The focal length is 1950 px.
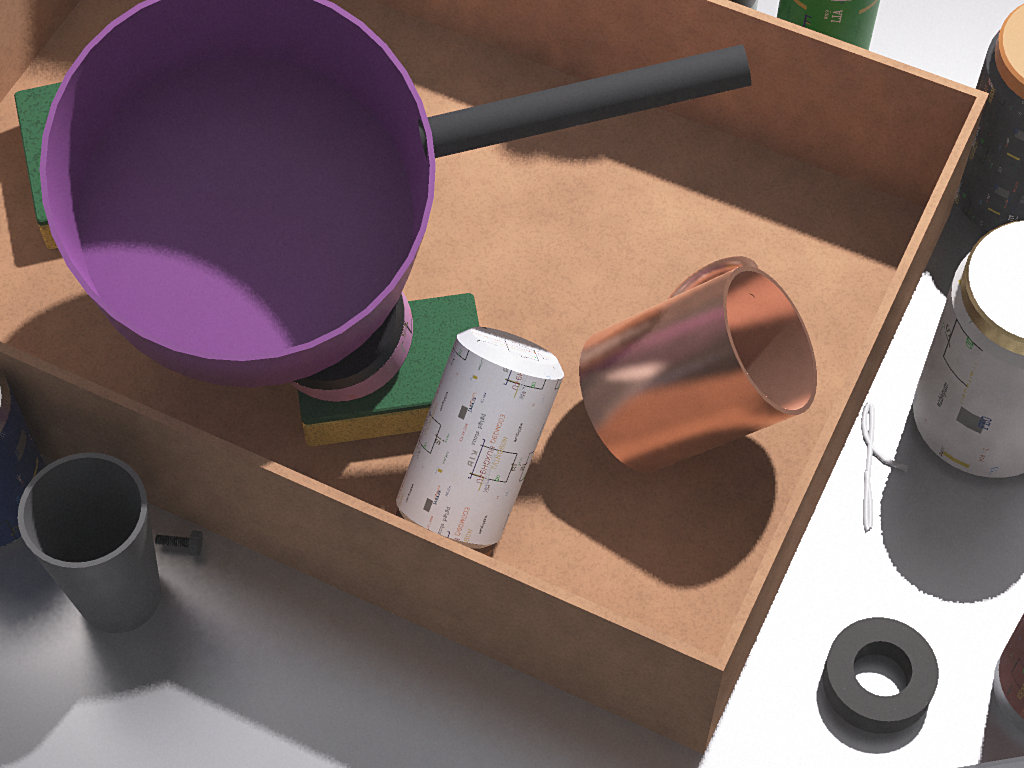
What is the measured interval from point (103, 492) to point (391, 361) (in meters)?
0.177

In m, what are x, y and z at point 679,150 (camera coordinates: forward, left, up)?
(1.266, -0.109, 0.152)

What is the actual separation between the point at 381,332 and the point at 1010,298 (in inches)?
13.61

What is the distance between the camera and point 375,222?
1.109m

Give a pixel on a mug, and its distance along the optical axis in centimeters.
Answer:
(693,368), 105.5 centimeters

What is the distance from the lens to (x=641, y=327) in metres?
1.087

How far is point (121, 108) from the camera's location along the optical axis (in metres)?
1.102

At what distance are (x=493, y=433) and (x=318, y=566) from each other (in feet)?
0.440

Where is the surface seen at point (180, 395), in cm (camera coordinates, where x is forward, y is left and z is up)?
(117.5, 20.0, -0.7)

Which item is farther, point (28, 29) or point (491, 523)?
point (28, 29)

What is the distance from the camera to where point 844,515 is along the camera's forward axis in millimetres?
1135

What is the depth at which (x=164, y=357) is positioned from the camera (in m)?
1.034

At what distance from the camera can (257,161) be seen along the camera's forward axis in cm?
110.8

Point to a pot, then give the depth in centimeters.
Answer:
(274, 175), 110.8 centimeters

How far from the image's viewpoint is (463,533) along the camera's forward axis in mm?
1065

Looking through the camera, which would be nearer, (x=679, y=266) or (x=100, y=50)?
(x=100, y=50)

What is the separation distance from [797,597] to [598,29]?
1.276 feet

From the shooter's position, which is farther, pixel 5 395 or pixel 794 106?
pixel 794 106

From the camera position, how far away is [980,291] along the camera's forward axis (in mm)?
1037
